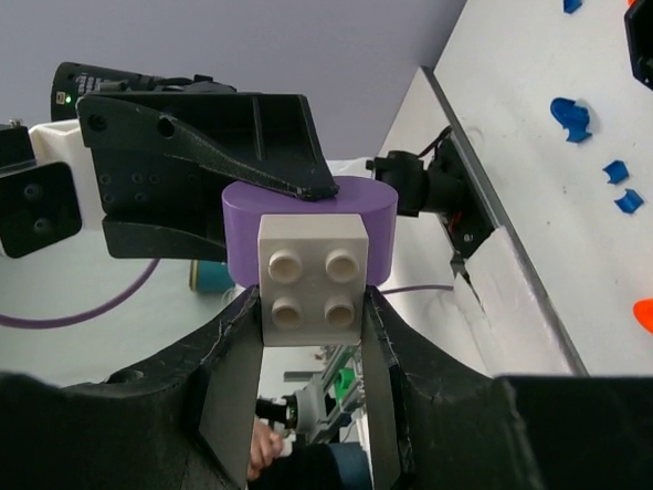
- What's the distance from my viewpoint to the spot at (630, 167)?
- 0.388 meters
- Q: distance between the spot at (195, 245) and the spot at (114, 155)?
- 0.058 meters
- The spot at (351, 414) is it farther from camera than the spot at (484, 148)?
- yes
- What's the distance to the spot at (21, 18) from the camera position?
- 0.655 meters
